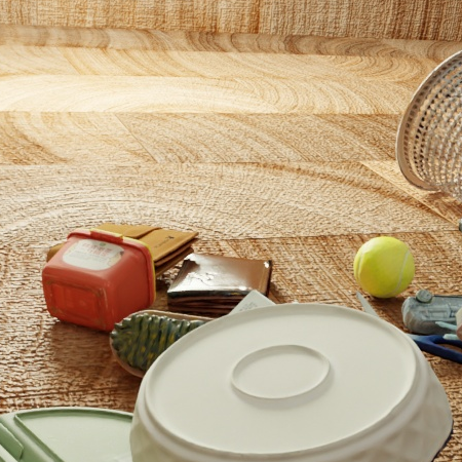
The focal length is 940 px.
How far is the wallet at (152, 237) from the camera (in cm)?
101.1
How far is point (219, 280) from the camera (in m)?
0.964
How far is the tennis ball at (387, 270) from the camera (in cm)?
100.9
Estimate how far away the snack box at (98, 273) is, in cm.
89.6
